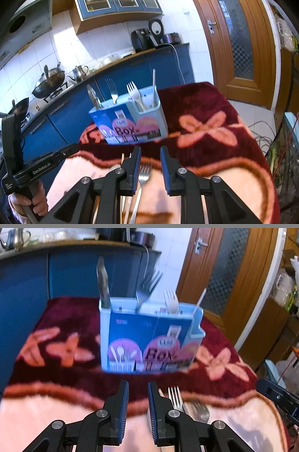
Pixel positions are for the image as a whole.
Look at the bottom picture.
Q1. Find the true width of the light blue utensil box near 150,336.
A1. 0.13 m.

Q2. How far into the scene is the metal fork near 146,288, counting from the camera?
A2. 0.23 m.

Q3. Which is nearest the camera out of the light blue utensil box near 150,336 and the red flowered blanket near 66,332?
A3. The light blue utensil box.

